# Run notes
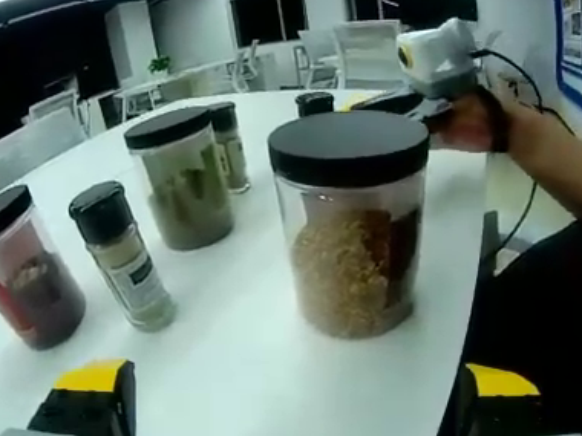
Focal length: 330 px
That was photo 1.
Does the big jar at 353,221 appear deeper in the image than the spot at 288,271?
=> Nope
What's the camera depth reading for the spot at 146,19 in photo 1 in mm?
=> About 5083 millimetres
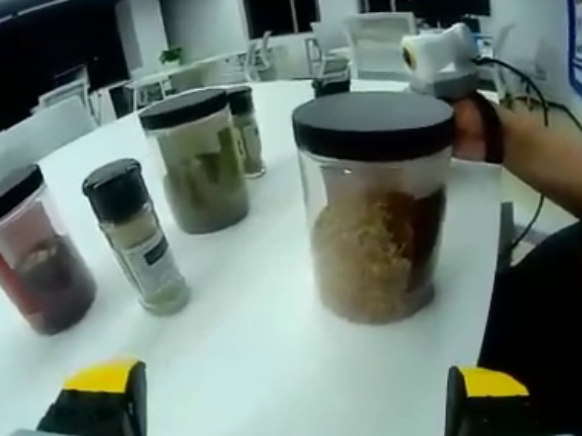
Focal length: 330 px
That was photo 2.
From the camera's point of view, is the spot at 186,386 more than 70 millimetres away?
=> Yep
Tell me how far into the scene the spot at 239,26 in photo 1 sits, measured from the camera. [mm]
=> About 4603 millimetres
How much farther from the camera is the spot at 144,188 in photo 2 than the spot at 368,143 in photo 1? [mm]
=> 43 millimetres
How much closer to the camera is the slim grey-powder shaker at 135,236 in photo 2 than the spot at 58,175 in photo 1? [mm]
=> 475 millimetres
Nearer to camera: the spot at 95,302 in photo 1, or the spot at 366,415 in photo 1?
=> The spot at 366,415 in photo 1
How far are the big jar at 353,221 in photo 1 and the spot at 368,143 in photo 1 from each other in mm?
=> About 37 millimetres
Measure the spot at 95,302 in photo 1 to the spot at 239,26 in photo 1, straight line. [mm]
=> About 5465 millimetres
